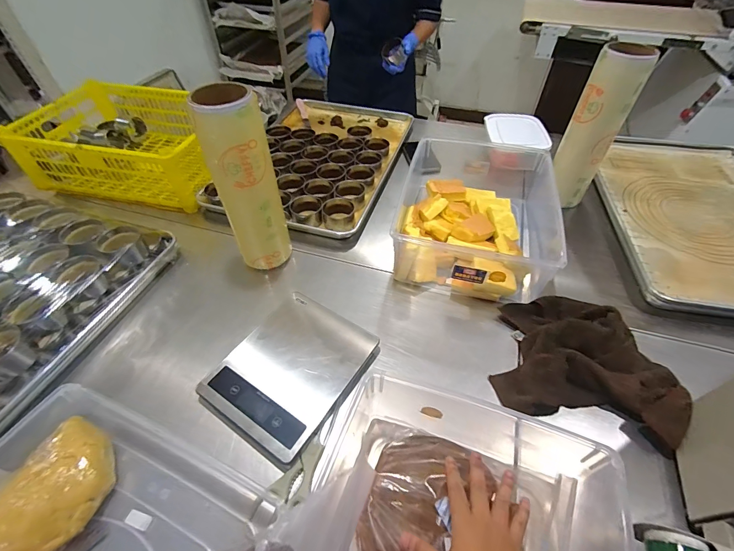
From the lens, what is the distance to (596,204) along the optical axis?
819 millimetres

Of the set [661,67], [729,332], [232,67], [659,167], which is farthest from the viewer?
[232,67]

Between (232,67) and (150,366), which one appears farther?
(232,67)

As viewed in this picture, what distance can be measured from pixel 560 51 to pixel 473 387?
242.1 centimetres

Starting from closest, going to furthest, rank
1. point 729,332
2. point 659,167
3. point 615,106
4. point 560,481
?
point 560,481, point 729,332, point 615,106, point 659,167

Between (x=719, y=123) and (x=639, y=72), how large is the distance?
1.37 meters

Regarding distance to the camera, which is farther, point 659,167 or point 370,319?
point 659,167

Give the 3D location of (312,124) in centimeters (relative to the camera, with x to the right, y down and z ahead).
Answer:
(-17.2, -47.4, 110.6)

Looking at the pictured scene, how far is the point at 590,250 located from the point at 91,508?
36.37 inches

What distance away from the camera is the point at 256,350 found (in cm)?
55.6

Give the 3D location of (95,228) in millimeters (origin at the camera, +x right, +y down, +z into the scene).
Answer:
(-500, -86, 647)

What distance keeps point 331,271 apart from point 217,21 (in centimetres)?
224.2

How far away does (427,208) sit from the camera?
0.74 meters

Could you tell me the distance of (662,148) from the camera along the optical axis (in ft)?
3.21

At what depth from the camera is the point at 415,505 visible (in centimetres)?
41.4

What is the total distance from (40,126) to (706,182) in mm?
1642

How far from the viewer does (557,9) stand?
1671mm

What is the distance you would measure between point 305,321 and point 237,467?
23.1 cm

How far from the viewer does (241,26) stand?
82.84 inches

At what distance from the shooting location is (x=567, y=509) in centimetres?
40.4

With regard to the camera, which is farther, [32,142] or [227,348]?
[32,142]

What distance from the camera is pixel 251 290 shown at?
2.202 ft

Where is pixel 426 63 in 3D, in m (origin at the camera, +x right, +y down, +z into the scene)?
(0.374, -1.334, 2.219)
